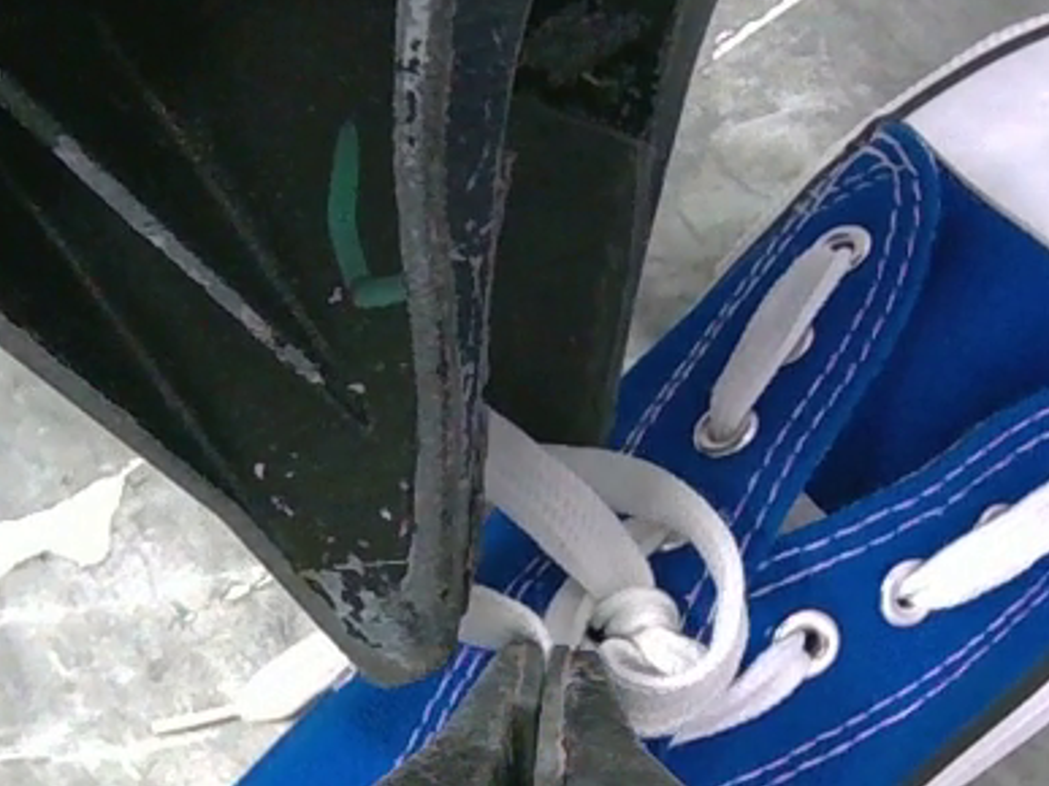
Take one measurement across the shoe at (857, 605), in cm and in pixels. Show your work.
Physical size ≈ 8.2 cm
Endpoints: (652, 349), (986, 766)
Apparent size = √((986 - 652)² + (766 - 349)²) = 534 px
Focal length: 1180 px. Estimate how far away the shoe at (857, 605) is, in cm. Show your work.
Depth = focal length × physical size / apparent size = 1180 × 8.2 / 534 = 18.1 cm
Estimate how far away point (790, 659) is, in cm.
16.0
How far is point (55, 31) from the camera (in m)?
0.104
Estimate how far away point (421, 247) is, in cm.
10.5
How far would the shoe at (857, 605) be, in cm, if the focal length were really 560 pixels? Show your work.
Depth = focal length × physical size / apparent size = 560 × 8.2 / 534 = 8.6 cm
